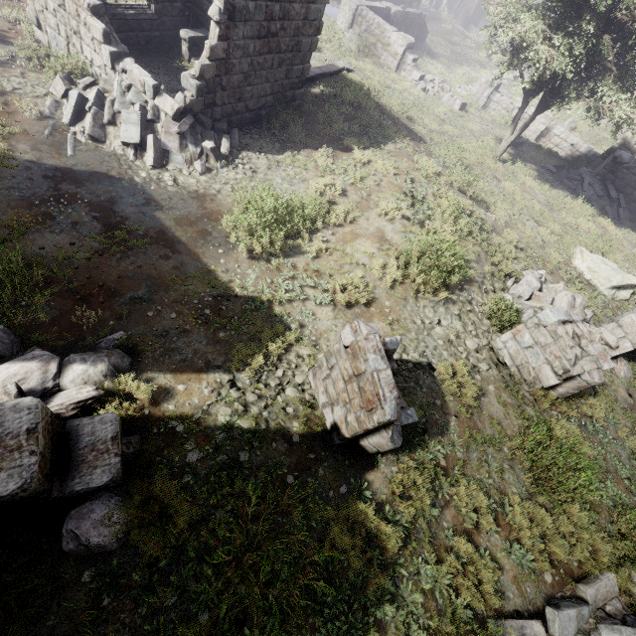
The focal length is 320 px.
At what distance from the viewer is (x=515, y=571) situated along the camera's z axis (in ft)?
14.8

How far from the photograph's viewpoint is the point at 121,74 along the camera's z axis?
28.8 ft

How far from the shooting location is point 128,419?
4.29 metres

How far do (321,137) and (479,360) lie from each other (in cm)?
933

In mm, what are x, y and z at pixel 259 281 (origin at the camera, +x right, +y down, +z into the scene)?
(-1282, -800, 7012)

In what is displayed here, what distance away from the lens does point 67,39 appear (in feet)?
30.3

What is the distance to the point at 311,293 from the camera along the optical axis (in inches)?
285

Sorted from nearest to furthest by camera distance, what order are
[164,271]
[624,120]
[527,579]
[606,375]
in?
[527,579] < [164,271] < [606,375] < [624,120]

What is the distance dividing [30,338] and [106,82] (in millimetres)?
8214

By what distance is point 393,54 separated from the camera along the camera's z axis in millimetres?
21719

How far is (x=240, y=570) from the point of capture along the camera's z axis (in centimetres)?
355

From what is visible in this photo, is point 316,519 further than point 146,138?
No

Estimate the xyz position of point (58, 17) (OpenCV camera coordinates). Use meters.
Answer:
(-7.30, -8.44, 8.93)

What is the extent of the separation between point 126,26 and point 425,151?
39.2 feet

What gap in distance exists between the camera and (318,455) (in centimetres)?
481

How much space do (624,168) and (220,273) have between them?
910 inches

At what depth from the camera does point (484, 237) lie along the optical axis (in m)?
9.52

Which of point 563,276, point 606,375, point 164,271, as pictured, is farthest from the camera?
point 563,276

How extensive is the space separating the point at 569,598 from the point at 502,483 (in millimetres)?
1517

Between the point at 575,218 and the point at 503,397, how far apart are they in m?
13.7

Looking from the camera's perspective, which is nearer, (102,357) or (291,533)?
(291,533)

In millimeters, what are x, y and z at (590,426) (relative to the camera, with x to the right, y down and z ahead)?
(5700, 2274, 6645)

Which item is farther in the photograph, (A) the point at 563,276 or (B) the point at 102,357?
(A) the point at 563,276
